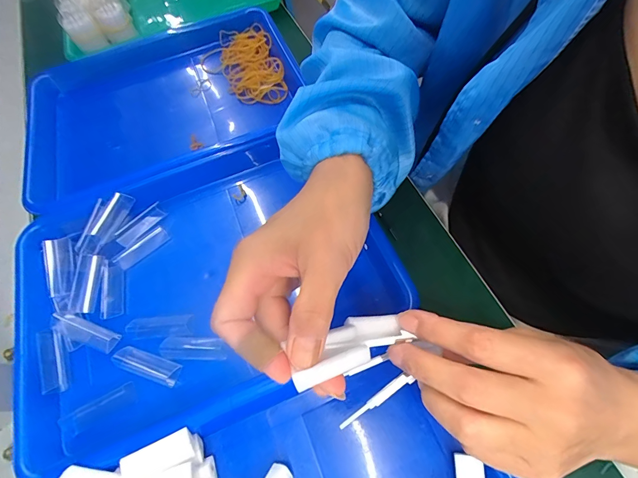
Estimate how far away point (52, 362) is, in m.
0.290
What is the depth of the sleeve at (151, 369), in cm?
29.4
